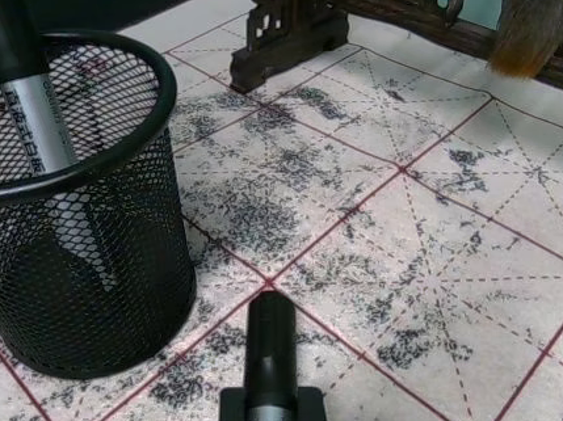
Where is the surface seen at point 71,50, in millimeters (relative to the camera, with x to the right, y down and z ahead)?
(-76, -58, 184)

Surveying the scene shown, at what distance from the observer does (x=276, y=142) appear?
29.4 cm

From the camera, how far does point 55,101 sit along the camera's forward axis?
173 mm

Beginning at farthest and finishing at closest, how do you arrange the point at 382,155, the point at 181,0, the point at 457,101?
the point at 181,0 > the point at 457,101 > the point at 382,155

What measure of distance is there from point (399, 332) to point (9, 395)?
15.1 cm

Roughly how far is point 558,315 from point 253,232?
0.435ft

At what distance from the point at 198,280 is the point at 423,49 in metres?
0.250

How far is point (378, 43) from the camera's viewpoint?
38.1 cm

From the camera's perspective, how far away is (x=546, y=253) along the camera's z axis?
9.38 inches

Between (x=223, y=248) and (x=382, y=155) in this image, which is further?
(x=382, y=155)

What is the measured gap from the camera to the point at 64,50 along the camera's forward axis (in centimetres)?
18.4

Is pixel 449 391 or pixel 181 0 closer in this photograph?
pixel 449 391

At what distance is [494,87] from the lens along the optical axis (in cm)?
34.0

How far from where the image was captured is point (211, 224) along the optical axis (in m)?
0.247

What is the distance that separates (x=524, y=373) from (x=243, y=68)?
0.227 metres

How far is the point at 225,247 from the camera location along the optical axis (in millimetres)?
237

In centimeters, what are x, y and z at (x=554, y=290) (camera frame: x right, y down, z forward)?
(11.5, 3.4, 22.3)
